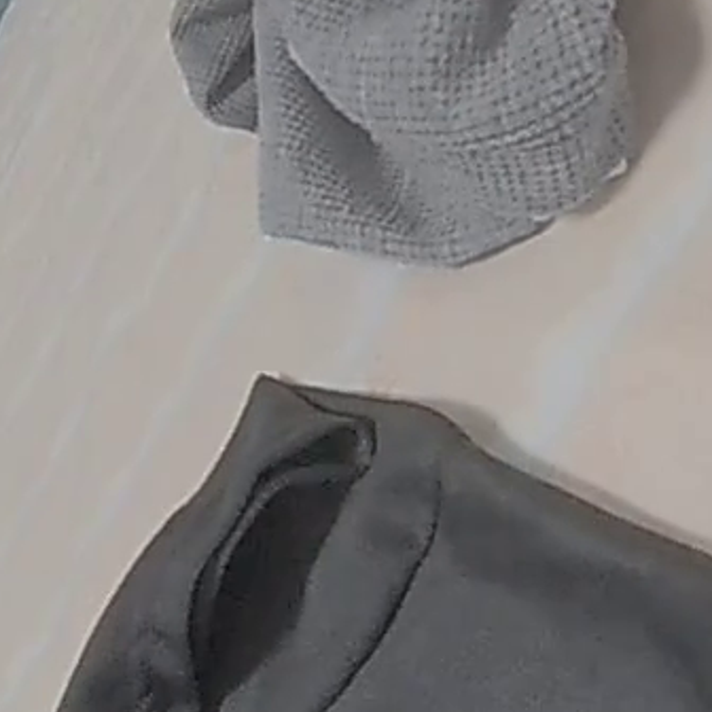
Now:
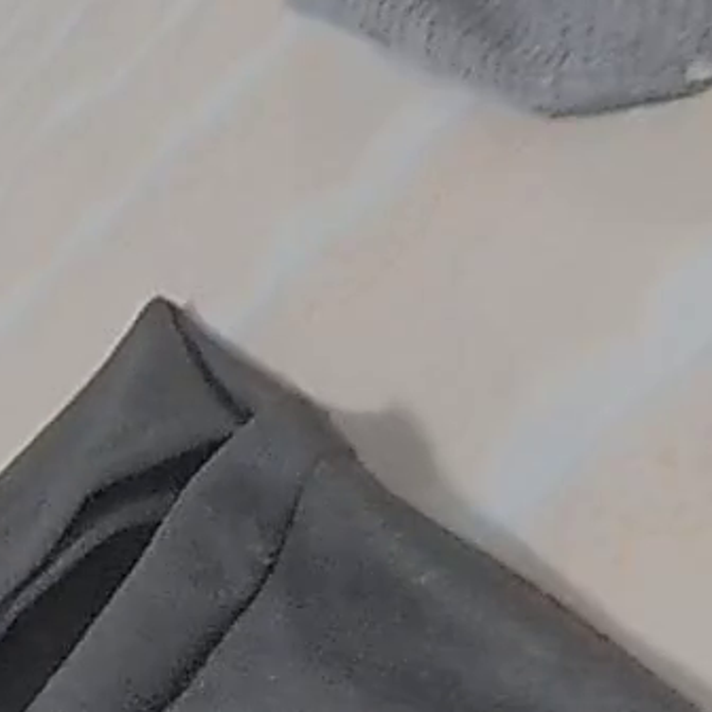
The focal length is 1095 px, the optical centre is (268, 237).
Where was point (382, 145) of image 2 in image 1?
[356, 308]
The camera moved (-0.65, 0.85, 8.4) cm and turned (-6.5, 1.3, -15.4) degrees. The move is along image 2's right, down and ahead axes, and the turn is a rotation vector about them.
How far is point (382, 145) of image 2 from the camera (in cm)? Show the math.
In image 1: (356, 308)
Lens distortion: small
Corrected for the turn = (356, 308) rotated by (6.5, -1.3, 15.4) degrees = (326, 203)
Shift in y = 203 − 145 = 58 px
Pixels from centre = 203 − 237 = -34 px
Depth = (focal length × move down − pixels from centre × move ahead) / shift = (1095 × 0.85 − (-34) × 8.4) / 58 = (930.75 − (-285.6)) / 58 = 1216.35 / 58 = 21.0 cm
